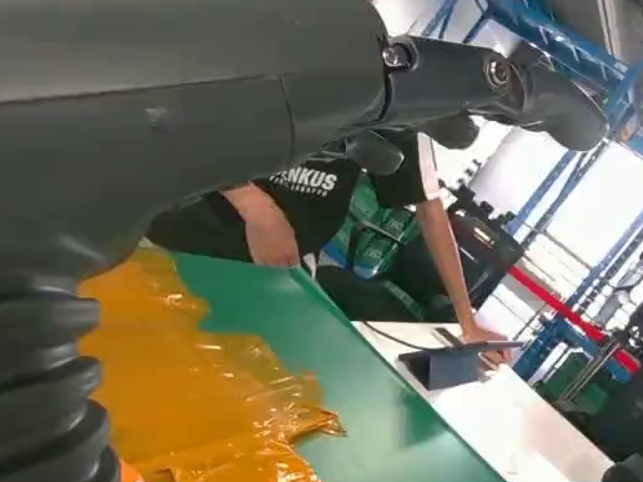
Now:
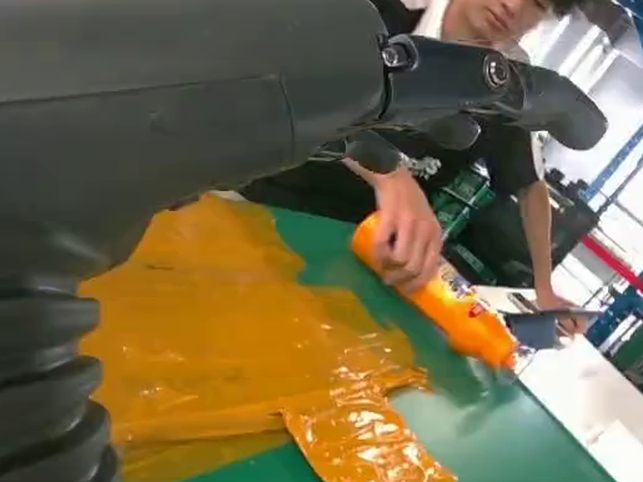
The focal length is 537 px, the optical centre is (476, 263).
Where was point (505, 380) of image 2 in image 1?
[424, 417]
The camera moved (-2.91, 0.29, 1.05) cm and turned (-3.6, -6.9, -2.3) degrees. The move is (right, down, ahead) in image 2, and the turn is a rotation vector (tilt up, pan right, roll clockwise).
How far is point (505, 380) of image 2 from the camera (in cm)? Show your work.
In image 1: (424, 417)
Lens distortion: small
Corrected for the turn = (424, 417) rotated by (3.6, 6.9, 2.3) degrees = (484, 380)
Disparity in x = 484 − 505 = -21 px
Pixels from centre = 484 − 476 = 8 px
Depth = (focal length × move right − pixels from centre × move ahead) / disparity = (537 × (-2.91) − 8 × 1.05) / (-21) = (-1562.67 − 8.4) / (-21) = -1571.07 / (-21) = 74.8 cm
